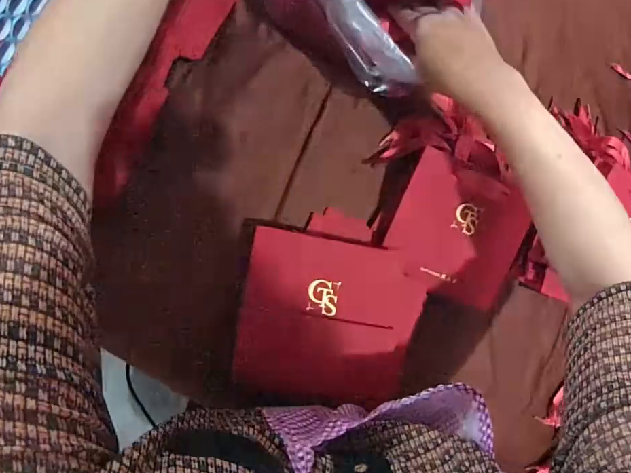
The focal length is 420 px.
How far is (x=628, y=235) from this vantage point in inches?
10.23

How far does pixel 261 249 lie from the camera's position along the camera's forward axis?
1.243 ft

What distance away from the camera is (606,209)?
0.26 meters

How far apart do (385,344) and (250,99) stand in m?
0.30

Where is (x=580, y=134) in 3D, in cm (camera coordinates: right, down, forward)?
(34.8, -12.9, 46.2)

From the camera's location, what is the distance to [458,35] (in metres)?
0.30

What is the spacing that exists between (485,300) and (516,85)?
0.24 metres

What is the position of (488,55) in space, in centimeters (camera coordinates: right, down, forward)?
(13.5, -14.2, 28.8)

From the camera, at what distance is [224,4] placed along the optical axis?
17.43 inches

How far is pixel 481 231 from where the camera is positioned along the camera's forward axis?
41.1 cm

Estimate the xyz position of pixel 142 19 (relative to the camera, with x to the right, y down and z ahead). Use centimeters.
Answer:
(-11.0, -12.7, 21.6)

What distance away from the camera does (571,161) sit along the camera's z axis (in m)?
0.27

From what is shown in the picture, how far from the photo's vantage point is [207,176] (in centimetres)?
43.4

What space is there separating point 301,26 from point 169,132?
0.596ft

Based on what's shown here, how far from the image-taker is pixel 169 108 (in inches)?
16.90
